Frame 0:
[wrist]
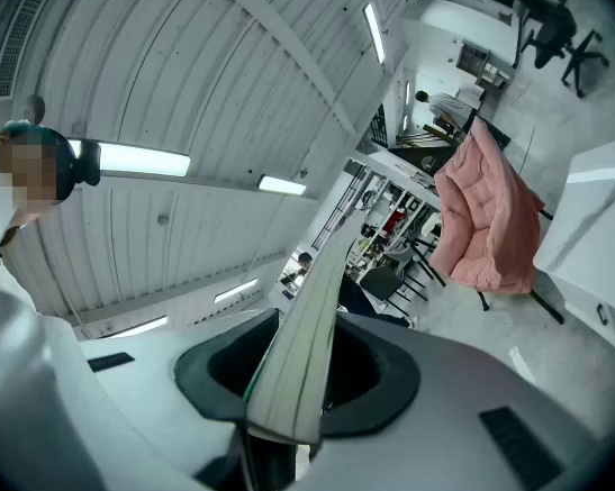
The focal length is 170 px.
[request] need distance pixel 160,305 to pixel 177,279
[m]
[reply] 0.56 m
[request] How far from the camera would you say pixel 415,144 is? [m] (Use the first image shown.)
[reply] 4.32 m
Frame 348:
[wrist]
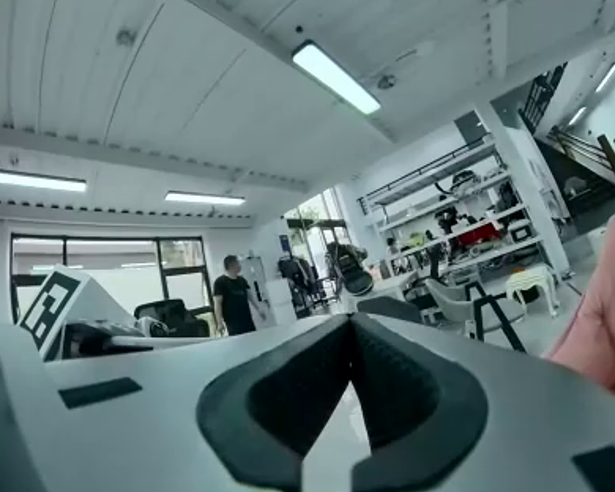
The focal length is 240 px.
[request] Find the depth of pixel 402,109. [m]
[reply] 2.82 m
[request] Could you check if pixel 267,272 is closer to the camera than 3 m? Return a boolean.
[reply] false
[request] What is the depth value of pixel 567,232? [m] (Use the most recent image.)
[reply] 2.74 m
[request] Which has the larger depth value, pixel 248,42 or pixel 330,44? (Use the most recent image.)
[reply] pixel 330,44
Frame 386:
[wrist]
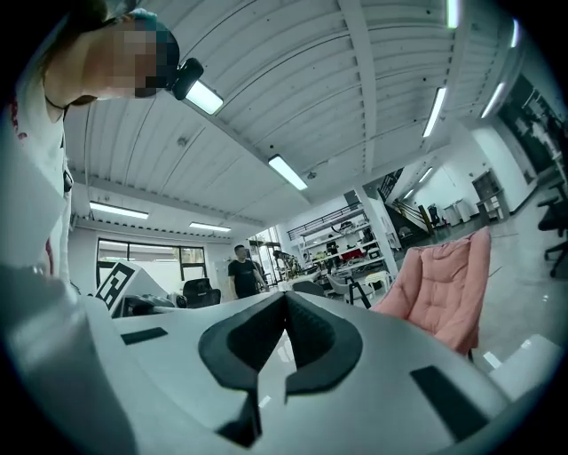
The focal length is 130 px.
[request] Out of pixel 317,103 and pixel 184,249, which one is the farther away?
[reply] pixel 184,249
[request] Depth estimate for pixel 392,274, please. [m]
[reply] 2.64 m
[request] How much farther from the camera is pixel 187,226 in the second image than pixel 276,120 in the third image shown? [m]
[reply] 2.88 m
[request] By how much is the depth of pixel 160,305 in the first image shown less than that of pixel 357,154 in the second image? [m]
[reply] 1.59 m
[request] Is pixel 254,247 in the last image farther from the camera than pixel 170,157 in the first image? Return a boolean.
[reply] true
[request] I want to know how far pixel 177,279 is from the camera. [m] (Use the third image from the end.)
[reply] 2.30 m
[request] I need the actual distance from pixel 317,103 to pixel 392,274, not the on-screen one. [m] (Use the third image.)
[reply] 3.74 m
